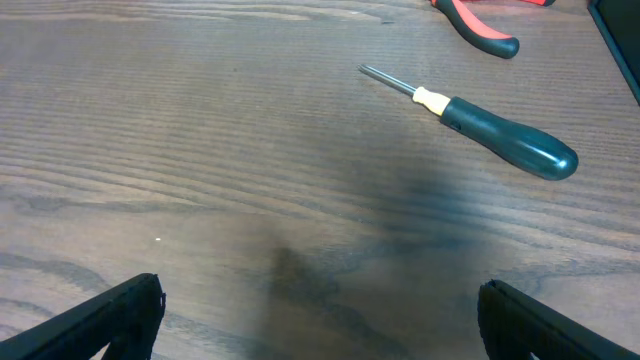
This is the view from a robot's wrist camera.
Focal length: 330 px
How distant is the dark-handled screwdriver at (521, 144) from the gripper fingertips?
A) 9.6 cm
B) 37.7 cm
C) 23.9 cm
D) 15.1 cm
D

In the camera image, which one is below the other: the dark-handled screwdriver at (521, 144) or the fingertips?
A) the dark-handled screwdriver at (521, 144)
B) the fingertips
B

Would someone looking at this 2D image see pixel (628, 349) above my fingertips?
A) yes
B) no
B

